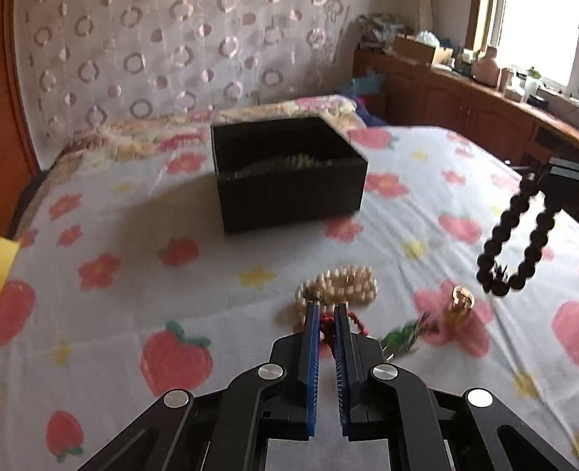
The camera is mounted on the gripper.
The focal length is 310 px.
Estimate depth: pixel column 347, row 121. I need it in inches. I'd say 47.4 in.
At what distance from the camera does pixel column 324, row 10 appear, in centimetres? Roughly 169.8 cm.
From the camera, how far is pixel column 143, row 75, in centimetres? Roughly 161.5 cm from the viewpoint.
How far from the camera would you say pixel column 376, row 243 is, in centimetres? Close to 25.4 cm.
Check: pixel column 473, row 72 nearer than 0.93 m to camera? No
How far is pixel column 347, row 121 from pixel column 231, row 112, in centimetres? Approximately 53.2 cm.
